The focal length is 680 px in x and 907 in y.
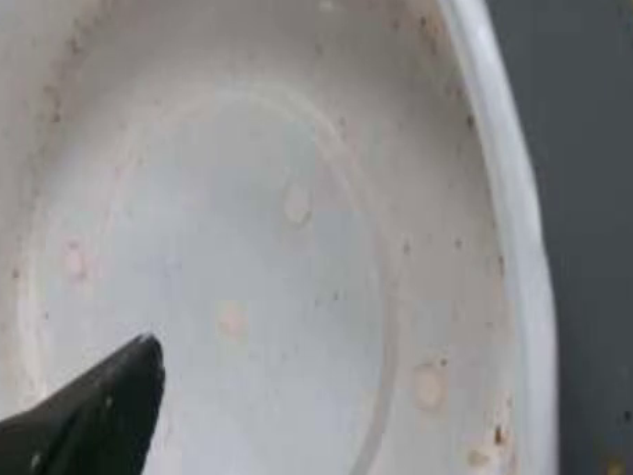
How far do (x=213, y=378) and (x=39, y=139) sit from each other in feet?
0.30

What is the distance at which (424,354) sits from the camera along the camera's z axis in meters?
0.22

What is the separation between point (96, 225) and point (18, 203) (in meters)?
0.03

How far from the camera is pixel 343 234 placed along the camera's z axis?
0.23 meters

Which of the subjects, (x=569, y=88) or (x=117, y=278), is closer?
(x=569, y=88)

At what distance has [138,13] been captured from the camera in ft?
0.83

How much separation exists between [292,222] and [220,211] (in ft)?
0.10

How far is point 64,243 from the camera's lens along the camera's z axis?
267mm

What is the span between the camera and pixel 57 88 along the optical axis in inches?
10.21

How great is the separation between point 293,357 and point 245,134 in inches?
2.42

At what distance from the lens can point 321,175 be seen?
0.758 feet

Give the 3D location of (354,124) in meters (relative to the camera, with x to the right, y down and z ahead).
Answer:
(0.013, -0.028, 0.224)

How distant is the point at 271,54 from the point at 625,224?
0.12 m

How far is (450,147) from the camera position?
0.21 metres

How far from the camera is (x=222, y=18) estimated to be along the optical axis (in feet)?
0.80

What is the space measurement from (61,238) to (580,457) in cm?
19.6

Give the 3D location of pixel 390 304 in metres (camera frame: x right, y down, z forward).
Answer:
(0.025, 0.017, 0.224)

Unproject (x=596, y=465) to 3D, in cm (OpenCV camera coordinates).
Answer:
(8.6, 5.3, 19.9)

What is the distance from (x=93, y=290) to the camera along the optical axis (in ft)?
0.88
